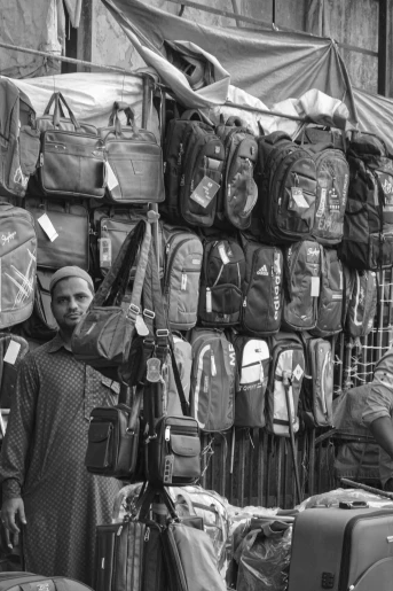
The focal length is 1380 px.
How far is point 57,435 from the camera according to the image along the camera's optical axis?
6231 millimetres

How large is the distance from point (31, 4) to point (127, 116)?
1.05 m

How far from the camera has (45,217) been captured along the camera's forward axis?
833cm

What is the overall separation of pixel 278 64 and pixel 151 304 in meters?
5.72

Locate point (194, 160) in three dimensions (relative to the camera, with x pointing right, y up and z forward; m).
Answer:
(-0.01, 0.88, 9.00)

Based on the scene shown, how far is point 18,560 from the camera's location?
25.4 feet

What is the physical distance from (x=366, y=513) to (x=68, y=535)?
4.66 ft

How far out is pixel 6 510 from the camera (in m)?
6.13

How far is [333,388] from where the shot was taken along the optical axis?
34.7 feet

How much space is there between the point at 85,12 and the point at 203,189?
200 centimetres

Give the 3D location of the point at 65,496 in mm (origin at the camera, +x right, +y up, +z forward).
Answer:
(-588, -903, 6193)

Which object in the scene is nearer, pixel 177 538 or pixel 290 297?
pixel 177 538

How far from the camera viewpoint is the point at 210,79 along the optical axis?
9781 millimetres

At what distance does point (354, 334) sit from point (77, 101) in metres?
2.93

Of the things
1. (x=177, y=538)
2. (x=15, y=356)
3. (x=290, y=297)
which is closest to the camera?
(x=177, y=538)

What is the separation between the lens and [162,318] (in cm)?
549

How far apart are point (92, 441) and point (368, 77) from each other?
991 centimetres

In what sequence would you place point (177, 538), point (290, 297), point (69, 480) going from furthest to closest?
1. point (290, 297)
2. point (69, 480)
3. point (177, 538)

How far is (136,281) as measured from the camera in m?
5.47

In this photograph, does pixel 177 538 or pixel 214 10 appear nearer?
pixel 177 538

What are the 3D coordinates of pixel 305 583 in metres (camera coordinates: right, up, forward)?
(0.51, -1.36, 6.48)

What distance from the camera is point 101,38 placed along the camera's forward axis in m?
11.7
